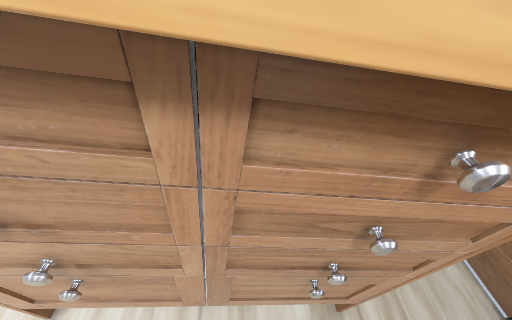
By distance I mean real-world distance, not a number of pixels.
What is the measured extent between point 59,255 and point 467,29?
51.0 centimetres

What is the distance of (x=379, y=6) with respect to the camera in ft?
0.240

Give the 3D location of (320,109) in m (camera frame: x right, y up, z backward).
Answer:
(0.050, 0.039, -0.157)

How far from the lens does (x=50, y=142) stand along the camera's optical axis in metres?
0.169

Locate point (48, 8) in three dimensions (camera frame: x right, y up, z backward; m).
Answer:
(-0.071, 0.052, -0.070)

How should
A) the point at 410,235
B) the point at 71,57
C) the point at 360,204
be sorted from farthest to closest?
the point at 410,235, the point at 360,204, the point at 71,57

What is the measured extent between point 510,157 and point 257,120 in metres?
0.259

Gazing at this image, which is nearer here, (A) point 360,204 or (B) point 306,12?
(B) point 306,12

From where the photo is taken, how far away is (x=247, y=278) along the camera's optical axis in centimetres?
42.9

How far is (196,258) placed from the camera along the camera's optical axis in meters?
0.339

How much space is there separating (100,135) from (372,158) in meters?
0.242

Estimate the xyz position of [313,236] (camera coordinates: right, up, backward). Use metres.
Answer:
(0.085, -0.114, -0.305)

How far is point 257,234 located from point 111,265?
278 mm

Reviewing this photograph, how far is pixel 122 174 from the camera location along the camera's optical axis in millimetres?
189

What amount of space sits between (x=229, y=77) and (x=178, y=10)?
0.058m

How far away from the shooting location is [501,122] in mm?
164

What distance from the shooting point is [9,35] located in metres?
0.109

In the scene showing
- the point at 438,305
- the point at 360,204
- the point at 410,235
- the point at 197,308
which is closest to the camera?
the point at 360,204

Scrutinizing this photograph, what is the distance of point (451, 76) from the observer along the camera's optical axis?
93mm

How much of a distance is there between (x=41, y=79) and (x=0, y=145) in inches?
3.10

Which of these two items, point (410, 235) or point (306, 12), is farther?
point (410, 235)

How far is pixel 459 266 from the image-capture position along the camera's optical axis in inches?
39.04

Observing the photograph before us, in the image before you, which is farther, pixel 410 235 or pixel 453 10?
pixel 410 235
